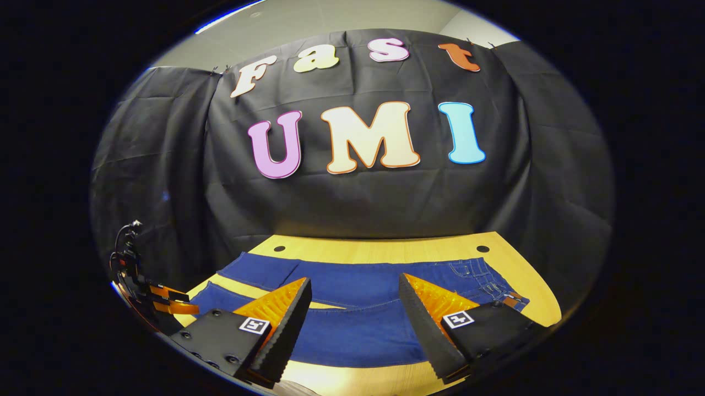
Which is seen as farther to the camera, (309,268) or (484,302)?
(309,268)

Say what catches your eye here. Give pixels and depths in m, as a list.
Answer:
- jeans (363, 330): 0.286 m

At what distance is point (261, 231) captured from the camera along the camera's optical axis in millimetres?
817

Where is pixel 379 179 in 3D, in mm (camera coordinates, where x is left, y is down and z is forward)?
(-101, -101, 678)

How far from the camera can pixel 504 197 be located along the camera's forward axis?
2.034 feet

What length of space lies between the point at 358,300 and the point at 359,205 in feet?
1.380

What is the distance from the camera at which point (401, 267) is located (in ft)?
1.719

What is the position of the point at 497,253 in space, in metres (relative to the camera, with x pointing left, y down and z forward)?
(-0.560, 0.223, 0.491)

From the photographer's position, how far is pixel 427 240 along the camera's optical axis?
0.687 m

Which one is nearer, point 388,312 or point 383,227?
point 388,312

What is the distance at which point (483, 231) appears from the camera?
0.676 meters

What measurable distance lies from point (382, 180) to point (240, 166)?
0.658 metres

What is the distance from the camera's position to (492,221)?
65.8cm

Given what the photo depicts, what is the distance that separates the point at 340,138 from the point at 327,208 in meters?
0.328

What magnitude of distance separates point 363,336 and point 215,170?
1010 millimetres

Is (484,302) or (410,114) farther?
(410,114)

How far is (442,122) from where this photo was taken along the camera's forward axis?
60.0 cm

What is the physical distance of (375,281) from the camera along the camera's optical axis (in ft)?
1.525
